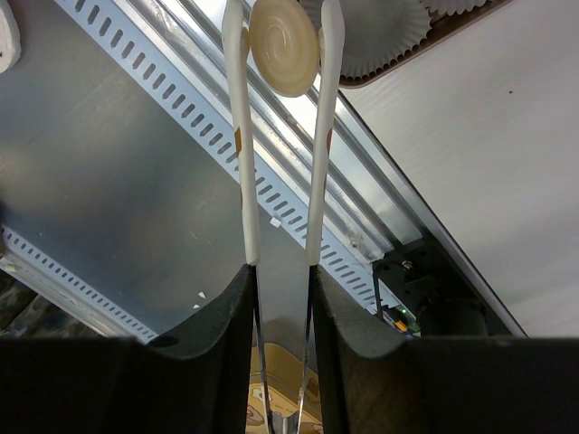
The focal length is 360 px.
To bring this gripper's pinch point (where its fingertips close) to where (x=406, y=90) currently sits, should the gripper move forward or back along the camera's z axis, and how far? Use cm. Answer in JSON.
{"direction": "forward", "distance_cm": 10.9}

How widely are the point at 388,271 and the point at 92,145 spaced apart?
329 millimetres

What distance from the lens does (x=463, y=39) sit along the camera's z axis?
229 millimetres

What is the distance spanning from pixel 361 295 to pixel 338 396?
1.145 feet

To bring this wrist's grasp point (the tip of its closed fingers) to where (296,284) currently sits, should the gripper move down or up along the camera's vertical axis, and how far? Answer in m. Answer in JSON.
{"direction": "down", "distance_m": 0.058}

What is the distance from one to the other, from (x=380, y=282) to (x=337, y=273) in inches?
1.82

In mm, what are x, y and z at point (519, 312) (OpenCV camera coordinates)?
(245, 100, 369)

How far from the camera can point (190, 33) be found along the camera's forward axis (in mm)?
267

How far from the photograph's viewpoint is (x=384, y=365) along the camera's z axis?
0.045 metres

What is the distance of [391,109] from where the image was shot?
0.884ft

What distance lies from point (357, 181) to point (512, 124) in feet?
0.405

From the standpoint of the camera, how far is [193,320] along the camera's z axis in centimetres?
8.5

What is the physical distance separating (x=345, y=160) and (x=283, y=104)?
7.1 cm

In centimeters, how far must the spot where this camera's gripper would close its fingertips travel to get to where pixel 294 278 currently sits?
27.0

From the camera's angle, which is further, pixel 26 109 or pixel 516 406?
pixel 26 109

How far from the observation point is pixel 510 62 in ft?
0.759

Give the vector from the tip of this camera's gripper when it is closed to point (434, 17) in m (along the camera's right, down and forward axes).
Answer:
(0.087, -0.137, 0.054)

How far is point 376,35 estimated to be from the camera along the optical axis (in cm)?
22.8

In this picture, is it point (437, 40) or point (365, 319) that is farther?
point (437, 40)

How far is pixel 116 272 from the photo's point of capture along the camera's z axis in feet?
1.629

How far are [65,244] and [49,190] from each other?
9.7 centimetres

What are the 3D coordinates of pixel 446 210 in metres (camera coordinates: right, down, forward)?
(0.141, -0.007, 0.314)

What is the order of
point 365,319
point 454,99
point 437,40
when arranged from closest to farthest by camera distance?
point 365,319, point 437,40, point 454,99

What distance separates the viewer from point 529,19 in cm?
21.5

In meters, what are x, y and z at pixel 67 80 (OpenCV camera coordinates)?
(-0.200, -0.125, 0.317)

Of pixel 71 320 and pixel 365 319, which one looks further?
pixel 71 320

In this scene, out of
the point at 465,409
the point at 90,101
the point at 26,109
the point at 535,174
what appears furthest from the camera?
the point at 26,109
